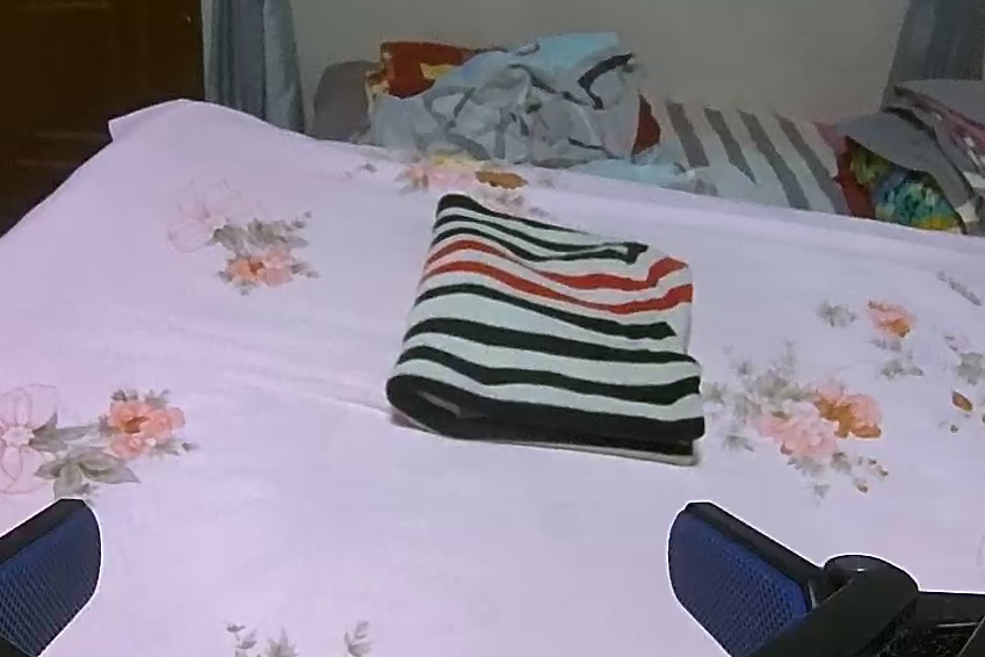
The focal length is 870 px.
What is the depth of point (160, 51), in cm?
227.5
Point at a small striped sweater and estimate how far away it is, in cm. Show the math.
Pixel: (547, 332)
Opposite edges: (414, 304), (699, 380)
Size in the image = √((699 - 414)² + (380 - 304)²) = 295 px
Actual size ≈ 22.4 cm
Distance from the camera = focal length × actual size / size in the image = 870 × 22.4 / 295 = 66.1 cm
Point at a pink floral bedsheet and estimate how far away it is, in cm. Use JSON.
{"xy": [179, 343], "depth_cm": 65.5}
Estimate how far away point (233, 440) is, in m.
0.565
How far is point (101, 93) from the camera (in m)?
2.363
